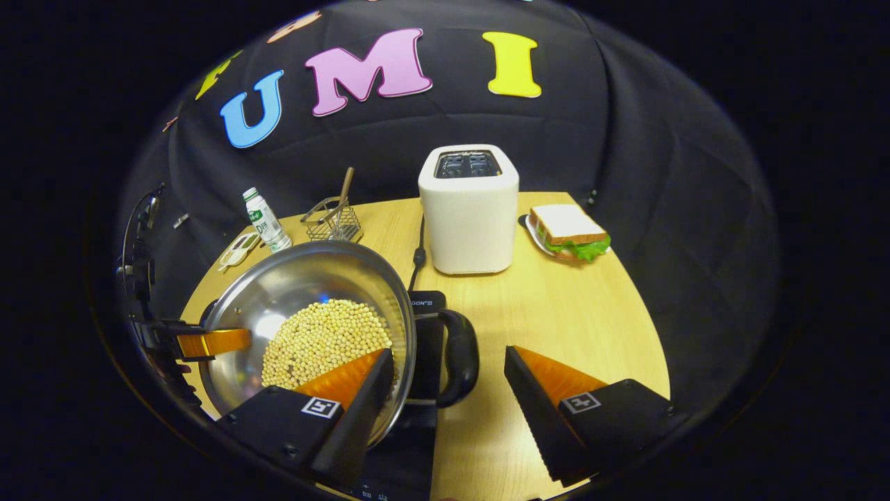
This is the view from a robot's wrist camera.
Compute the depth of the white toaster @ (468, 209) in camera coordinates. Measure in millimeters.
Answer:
About 263 mm from the camera.
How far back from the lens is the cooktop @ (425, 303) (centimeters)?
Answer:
Its depth is about 26.1 cm.
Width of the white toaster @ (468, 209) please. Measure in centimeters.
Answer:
Around 11.9 cm across.
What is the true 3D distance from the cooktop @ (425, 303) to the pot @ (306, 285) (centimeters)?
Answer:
Around 16.7 cm, point to point.
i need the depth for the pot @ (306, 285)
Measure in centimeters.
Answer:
The depth is 26.1 cm.
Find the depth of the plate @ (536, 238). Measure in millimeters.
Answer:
About 381 mm from the camera.
